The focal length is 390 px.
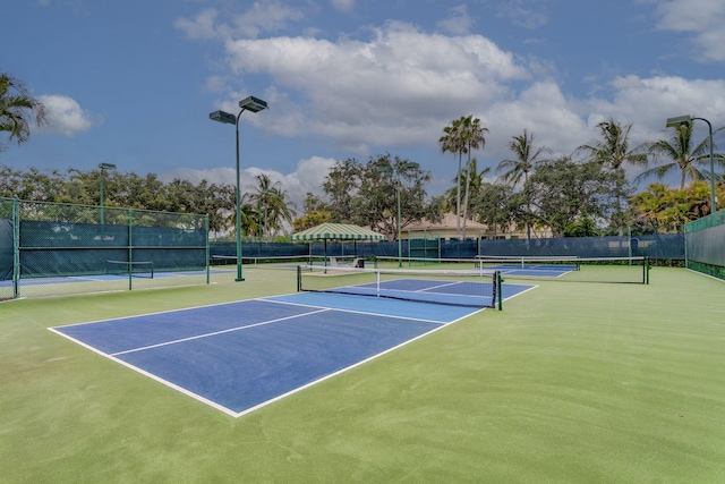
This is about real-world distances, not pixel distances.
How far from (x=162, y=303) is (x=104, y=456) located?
8357mm

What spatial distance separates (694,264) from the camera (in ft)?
63.4

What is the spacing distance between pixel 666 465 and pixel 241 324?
635 cm

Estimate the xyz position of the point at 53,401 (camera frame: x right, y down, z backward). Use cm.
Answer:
(-299, 155, -376)

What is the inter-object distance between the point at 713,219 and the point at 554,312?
36.7 feet

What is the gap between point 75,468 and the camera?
2588mm

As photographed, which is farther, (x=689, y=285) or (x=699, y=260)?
(x=699, y=260)

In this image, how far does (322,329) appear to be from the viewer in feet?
22.1

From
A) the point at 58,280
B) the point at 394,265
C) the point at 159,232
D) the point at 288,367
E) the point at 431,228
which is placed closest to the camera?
the point at 288,367

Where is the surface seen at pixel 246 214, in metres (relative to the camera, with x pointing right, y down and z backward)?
(-13.61, -3.19, -45.44)

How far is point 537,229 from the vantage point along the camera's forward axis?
152 feet

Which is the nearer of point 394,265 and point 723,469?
point 723,469

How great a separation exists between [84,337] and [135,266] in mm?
9538

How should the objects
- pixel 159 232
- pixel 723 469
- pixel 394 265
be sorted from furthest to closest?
pixel 394 265
pixel 159 232
pixel 723 469

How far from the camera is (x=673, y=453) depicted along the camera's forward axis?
8.66 feet

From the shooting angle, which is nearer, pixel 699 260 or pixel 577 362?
pixel 577 362

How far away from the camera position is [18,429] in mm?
3199

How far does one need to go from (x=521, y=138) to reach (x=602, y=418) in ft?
119

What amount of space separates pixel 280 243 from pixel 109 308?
24.0 meters

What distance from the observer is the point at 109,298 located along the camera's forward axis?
11320 mm

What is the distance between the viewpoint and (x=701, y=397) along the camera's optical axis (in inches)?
142

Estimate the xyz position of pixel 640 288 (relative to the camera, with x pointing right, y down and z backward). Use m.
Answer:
(8.74, 1.46, -12.18)

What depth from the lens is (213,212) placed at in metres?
45.2
